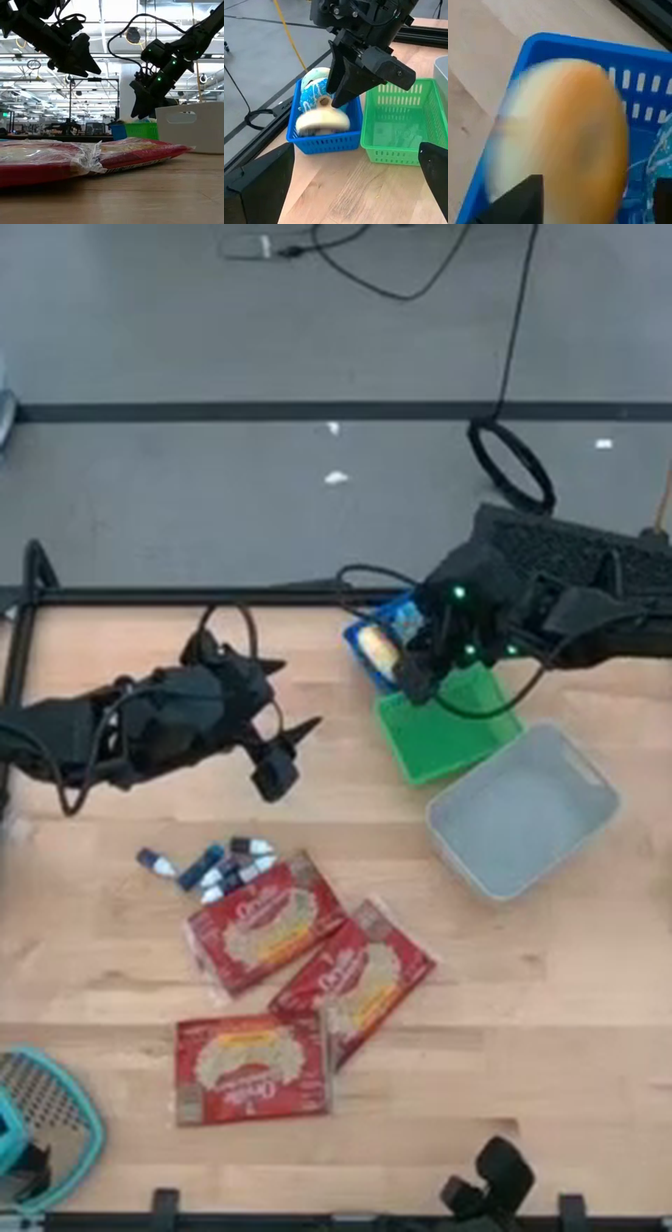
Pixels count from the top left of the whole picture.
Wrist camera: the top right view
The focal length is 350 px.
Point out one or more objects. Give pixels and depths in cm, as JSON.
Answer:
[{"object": "bun", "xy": [560, 154], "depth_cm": 12.4}]

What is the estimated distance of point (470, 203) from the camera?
0.13 m

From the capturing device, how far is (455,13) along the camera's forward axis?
0.25 metres

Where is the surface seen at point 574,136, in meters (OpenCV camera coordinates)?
(0.005, 0.009, 0.128)

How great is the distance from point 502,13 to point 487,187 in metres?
0.15

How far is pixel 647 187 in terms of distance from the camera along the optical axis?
0.489 feet

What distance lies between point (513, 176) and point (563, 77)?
0.131ft

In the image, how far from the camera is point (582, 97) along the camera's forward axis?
5.16 inches

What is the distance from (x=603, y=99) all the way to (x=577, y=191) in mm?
38

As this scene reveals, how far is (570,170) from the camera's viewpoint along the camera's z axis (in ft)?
0.42

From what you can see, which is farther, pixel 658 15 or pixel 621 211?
pixel 658 15

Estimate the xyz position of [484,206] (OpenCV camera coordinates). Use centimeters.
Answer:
(-3.0, 3.7, 13.4)

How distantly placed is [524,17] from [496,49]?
3.0 centimetres

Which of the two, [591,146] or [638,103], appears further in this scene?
[638,103]

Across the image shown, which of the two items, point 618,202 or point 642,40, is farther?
point 642,40

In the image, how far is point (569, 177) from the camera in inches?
5.02

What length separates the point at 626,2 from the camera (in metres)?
0.22

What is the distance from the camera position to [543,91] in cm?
12.4
